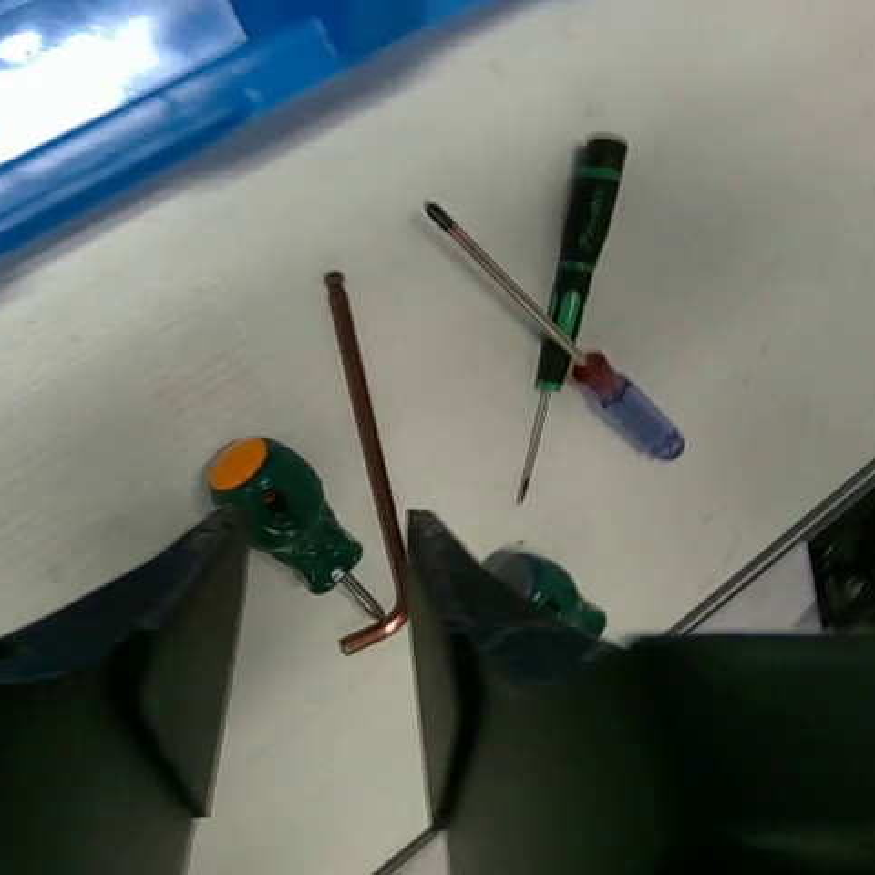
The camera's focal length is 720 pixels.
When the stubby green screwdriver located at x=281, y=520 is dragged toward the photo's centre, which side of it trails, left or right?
left
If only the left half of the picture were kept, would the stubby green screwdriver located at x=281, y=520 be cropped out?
no
